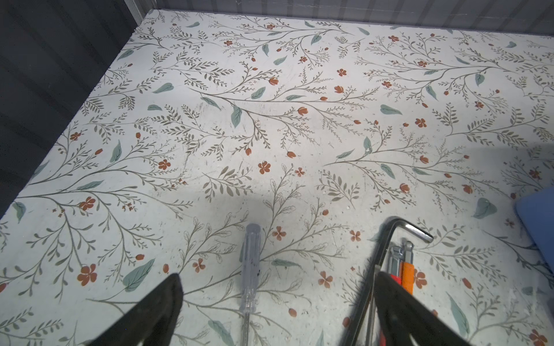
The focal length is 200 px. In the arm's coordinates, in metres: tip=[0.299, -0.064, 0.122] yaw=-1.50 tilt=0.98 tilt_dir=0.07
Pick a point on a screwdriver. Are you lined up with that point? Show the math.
Screwdriver: pixel (251, 260)
Going straight down, the gripper lands at: (275, 288)
Offset right in the image ≈ -0.023 m
Offset up in the image ≈ 0.023 m
Image right, in the arm's axes = (cos(yaw), sin(yaw)) = (cos(-1.50), sin(-1.50)) = (0.071, -0.997)
Image up, in the arm's axes = (-sin(yaw), cos(yaw)) = (0.997, 0.071)
Move = offset right · image right + offset up · image up = -0.023 · (0.071, -0.997) + 0.023 · (0.997, 0.071) = (0.021, 0.025) m
New position = tip + move = (0.299, -0.064) + (0.021, 0.025) = (0.320, -0.039) m
Distance to move = √(0.021² + 0.025²) = 0.033 m
Lined up (within 0.02 m)? 0.033 ≥ 0.02, so no
